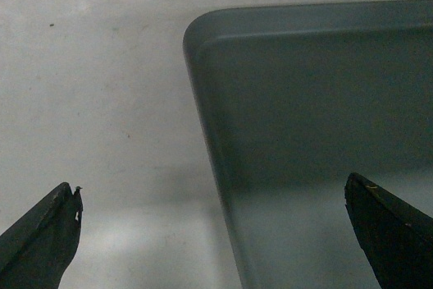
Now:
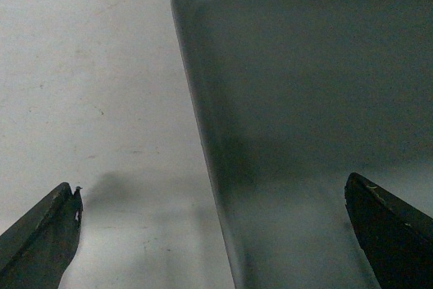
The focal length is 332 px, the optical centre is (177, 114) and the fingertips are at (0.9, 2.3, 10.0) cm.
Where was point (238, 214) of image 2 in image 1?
[239, 211]
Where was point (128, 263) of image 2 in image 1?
[151, 254]
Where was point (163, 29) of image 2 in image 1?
[176, 67]
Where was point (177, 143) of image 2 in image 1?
[189, 161]
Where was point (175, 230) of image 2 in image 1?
[189, 227]
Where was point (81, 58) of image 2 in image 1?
[109, 91]
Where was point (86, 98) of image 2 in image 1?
[115, 124]
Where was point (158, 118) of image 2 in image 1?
[174, 141]
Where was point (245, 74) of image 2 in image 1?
[243, 106]
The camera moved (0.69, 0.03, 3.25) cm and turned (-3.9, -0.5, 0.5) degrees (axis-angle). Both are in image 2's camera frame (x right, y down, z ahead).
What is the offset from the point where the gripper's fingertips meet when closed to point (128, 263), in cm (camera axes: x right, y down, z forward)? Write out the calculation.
Match in image 1: (151, 254)
Lens distortion: small
Without the rotation = (151, 254) rotated by (3.9, 0.5, -0.5) degrees = (156, 228)
Disparity in y = 228 − 263 = -35 px
Pixels from centre = 228 − 114 = 114 px
Depth = (focal length × move down − pixels from centre × move ahead) ÷ disparity = (332 × 0.03 − 114 × 3.25) ÷ (-35) = (9.96 − 370.5) ÷ (-35) = -360.54 ÷ (-35) = 10.3 cm
Right of the camera = (x − centre x) × depth ÷ focal length = (128 − 177) × 10.3 ÷ 332 = -1.5 cm
Down from the camera = (y − centre y) × depth ÷ focal length = (263 − 114) × 10.3 ÷ 332 = 4.6 cm
Offset = (right, down, depth) − fingertips = (-1.5, 4.6, 10.3) − (0.9, 2.3, 10.0) = (-2.4, 2.3, 0.3) cm
If I closed now, would that point be between the fingertips? no
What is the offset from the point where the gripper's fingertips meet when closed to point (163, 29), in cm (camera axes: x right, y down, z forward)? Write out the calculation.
Match in image 1: (176, 67)
Lens distortion: small
Without the rotation = (176, 67) rotated by (3.9, 0.5, -0.5) degrees = (178, 44)
Disparity in x = 178 − 163 = 15 px
Pixels from centre = 178 − 177 = 1 px
Depth = (focal length × move right − pixels from centre × move ahead) ÷ disparity = (332 × 0.69 − 1 × 3.25) ÷ 15 = (229.08 − 3.25) ÷ 15 = 225.83 ÷ 15 = 15.1 cm
Right of the camera = (x − centre x) × depth ÷ focal length = (163 − 177) × 15.1 ÷ 332 = -0.6 cm
Down from the camera = (y − centre y) × depth ÷ focal length = (29 − 114) × 15.1 ÷ 332 = -3.9 cm
Offset = (right, down, depth) − fingertips = (-0.6, -3.9, 15.1) − (0.9, 2.3, 10.0) = (-1.5, -6.2, 5.1) cm
If I closed now, would that point be between the fingertips? no
